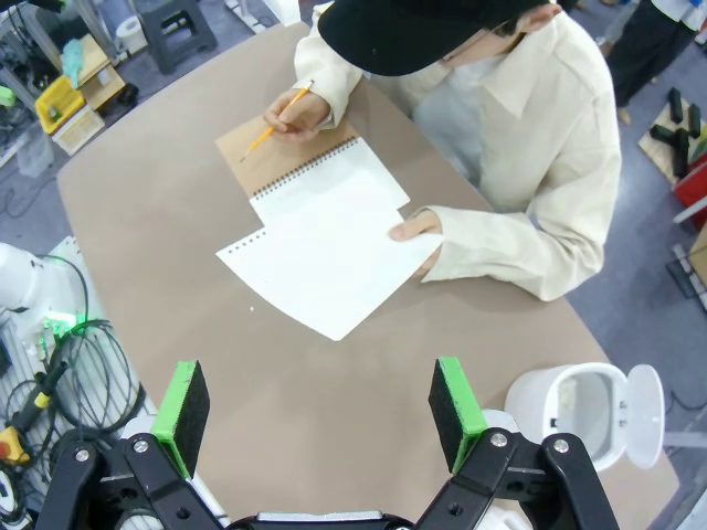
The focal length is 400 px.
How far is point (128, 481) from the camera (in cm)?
7.7
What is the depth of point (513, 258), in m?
0.512
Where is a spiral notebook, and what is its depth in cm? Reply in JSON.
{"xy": [281, 176], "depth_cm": 61.1}
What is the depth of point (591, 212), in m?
0.488
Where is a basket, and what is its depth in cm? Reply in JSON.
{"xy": [82, 127], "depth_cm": 153.9}
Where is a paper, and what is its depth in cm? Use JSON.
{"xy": [327, 264], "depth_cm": 57.5}
